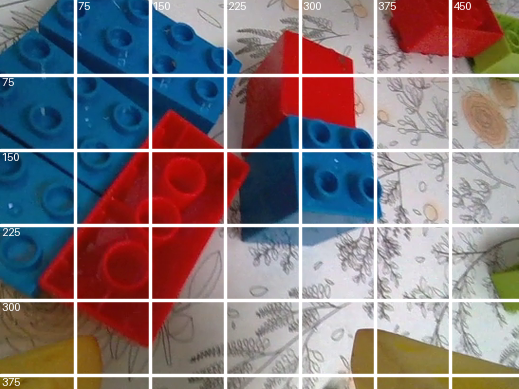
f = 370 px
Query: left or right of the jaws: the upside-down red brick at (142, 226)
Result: Easy: left.
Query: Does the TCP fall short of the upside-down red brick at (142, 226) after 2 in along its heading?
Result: No.
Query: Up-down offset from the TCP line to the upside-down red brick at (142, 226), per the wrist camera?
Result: Move 0.9 in up.
